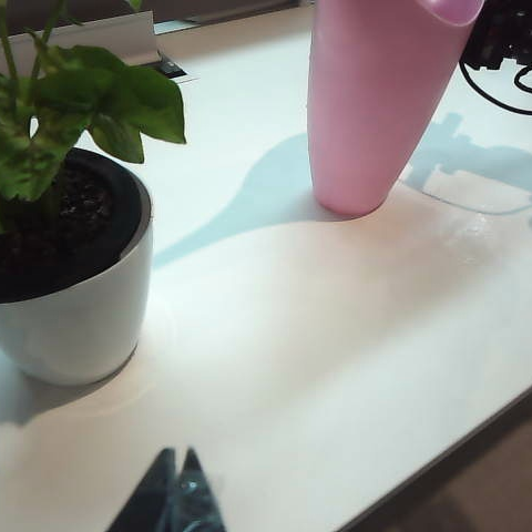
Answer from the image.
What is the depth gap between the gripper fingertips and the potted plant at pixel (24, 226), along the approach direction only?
Something like 20cm.
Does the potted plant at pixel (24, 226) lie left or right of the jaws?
Looks like left.
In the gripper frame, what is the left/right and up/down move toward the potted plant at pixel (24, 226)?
Move the gripper 11cm to the left and 4cm down.
